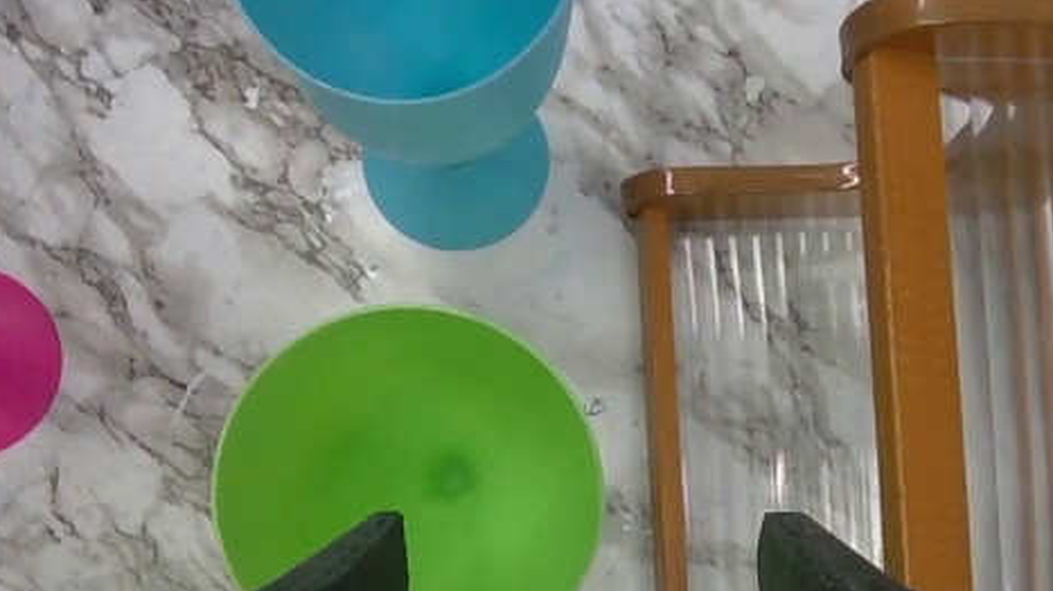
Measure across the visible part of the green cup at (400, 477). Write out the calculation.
Actual span ≈ 8.4 cm
Opposite edges: (248, 388), (581, 583)
Span in the image = √((581 - 248)² + (583 - 388)²) = 386 px
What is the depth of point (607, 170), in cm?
36.8
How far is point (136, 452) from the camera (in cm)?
34.3
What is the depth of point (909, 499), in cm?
20.9
